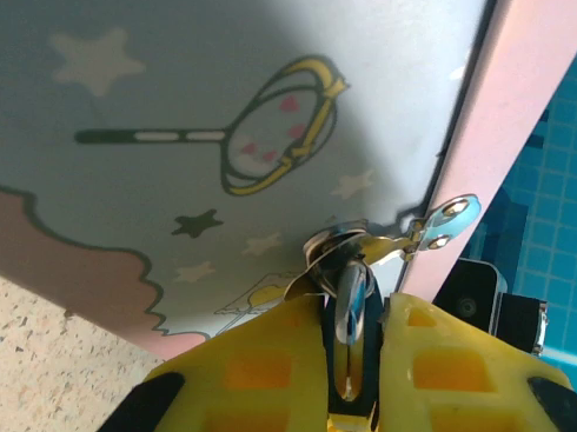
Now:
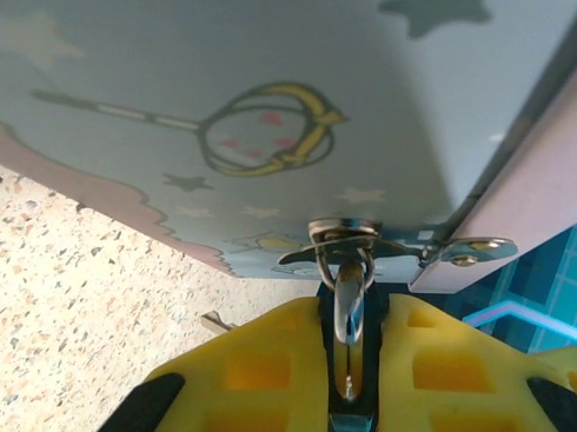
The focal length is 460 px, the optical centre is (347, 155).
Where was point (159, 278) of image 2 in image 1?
[81, 357]
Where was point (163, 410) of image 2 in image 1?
on the gripper
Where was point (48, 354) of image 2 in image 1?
out of view
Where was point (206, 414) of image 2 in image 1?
on the gripper
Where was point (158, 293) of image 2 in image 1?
[82, 373]
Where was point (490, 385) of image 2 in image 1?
on the gripper
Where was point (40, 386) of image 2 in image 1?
out of view
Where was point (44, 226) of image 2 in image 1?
out of view
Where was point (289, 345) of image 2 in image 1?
on the gripper
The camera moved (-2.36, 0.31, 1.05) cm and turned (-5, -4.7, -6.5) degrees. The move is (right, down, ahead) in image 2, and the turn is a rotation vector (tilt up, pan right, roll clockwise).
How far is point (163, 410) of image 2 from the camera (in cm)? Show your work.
Same point in image 1: it moves with the camera, so can't triangulate
Estimated depth: about 5.6 cm
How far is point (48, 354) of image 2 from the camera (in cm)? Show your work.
Same point in image 1: out of view, so can't triangulate
Estimated depth: about 14.8 cm
